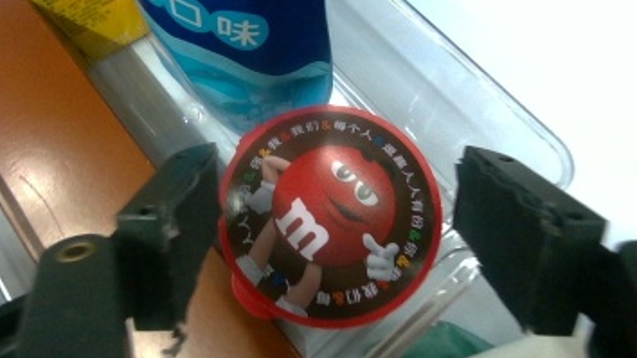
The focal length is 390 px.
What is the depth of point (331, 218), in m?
0.106
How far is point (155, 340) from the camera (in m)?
0.113
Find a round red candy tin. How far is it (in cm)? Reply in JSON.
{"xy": [331, 222], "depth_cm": 10.6}
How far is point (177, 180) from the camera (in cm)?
7.8
